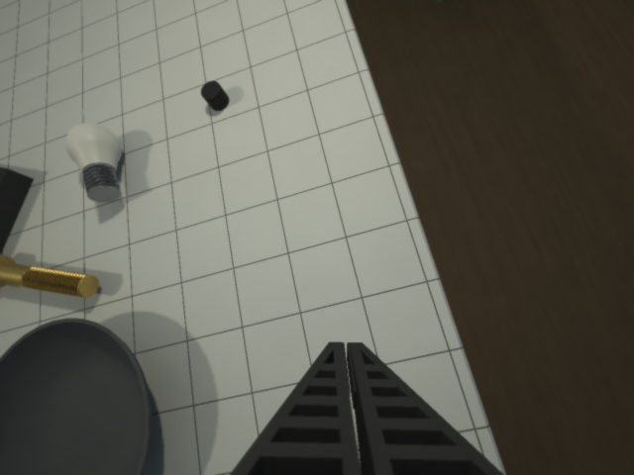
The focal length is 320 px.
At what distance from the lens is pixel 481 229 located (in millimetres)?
985

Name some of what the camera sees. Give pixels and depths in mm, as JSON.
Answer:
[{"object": "bulb", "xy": [96, 159], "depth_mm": 285}, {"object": "bolt", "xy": [47, 279], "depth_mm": 275}, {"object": "bowl", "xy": [72, 403], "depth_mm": 264}, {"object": "cap", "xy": [215, 95], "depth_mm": 294}]

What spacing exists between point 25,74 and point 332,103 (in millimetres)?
384

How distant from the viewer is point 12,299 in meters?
0.308

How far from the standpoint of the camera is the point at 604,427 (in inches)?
31.77

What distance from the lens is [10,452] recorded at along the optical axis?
25.0 cm

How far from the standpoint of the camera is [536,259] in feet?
3.060

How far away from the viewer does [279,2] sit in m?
0.330

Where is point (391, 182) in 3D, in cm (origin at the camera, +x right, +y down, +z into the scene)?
(6.0, -4.4, 25.7)

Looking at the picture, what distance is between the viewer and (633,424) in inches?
31.38

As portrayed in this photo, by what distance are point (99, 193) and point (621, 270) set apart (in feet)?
3.910

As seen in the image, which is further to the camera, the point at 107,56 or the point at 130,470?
the point at 107,56

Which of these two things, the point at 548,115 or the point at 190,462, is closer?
the point at 190,462

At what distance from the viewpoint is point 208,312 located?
0.863ft

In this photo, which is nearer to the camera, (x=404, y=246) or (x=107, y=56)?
(x=404, y=246)

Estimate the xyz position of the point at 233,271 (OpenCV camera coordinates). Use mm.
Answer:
(-69, 28, 267)

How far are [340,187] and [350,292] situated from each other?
0.281 ft

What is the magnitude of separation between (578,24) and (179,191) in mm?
1437
